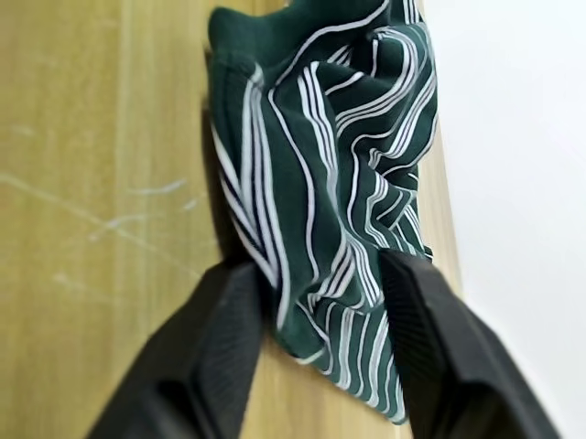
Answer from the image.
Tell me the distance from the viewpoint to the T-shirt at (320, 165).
~99 mm
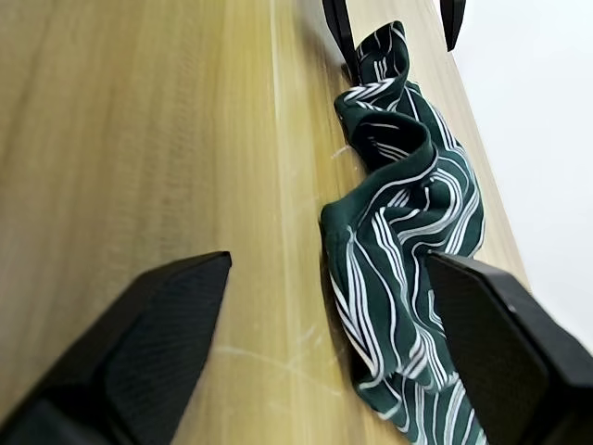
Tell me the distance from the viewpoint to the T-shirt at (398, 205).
~199 mm
